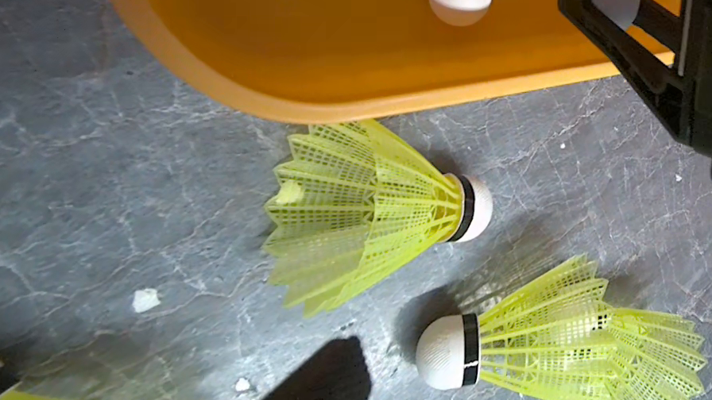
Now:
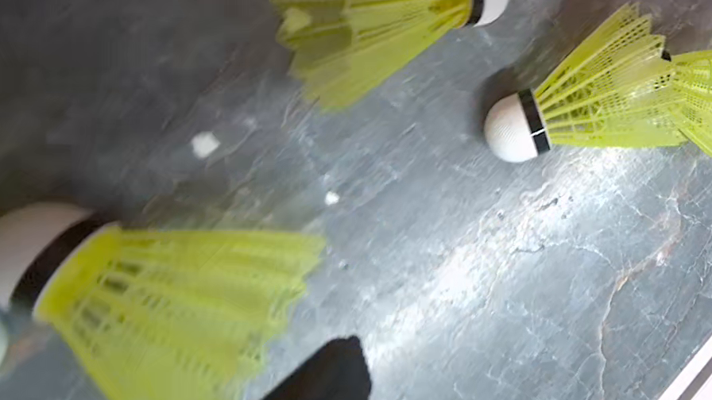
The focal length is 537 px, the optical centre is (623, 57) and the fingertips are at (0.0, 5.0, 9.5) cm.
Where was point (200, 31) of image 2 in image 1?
[198, 183]
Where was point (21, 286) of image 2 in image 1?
out of view
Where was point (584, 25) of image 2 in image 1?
[538, 254]
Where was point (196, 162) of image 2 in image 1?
[128, 317]
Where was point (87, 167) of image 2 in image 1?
[14, 300]
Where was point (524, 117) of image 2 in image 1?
[463, 344]
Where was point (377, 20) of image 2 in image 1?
[376, 212]
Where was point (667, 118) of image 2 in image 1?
[593, 385]
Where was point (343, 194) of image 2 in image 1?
[255, 383]
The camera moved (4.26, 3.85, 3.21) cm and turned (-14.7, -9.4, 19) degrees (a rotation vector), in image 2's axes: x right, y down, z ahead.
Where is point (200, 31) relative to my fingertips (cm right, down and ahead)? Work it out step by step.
In image 1: (198, 183)
Lens distortion: small
With the camera's turn undone = (198, 183) rotated by (14.7, 9.4, -19) degrees = (373, 139)
Disparity in x = 373 − 200 = 173 px
Pixels from centre = 373 − 623 = -250 px
Depth = (focal length × move right − pixels from centre × move ahead) / disparity = (537 × 4.26 − (-250) × 3.21) / 173 = (2287.62 − (-802.5)) / 173 = 3090.12 / 173 = 17.9 cm
Right of the camera = (x − centre x) × depth / focal length = (200 − 623) × 17.9 / 537 = -14.1 cm
Down from the camera = (y − centre y) × depth / focal length = (31 − 57) × 17.9 / 537 = -0.9 cm
From the fingertips = (right, down, depth) − fingertips = (-14.1, -0.9, 17.9) − (0.0, 5.0, 9.5) = (-14.1, -5.9, 8.4) cm
Between the fingers? no
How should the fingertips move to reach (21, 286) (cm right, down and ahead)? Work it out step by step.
In image 1: out of view, so can't triangulate
Estimated depth ≈ 14.0 cm
Right of the camera ≈ -15.8 cm
Down from the camera ≈ 5.6 cm
From the fingertips = (right, down, depth) − fingertips = (-15.8, 5.6, 14.0) − (0.0, 5.0, 9.5) = (-15.8, 0.6, 4.5) cm
Between the fingers? no
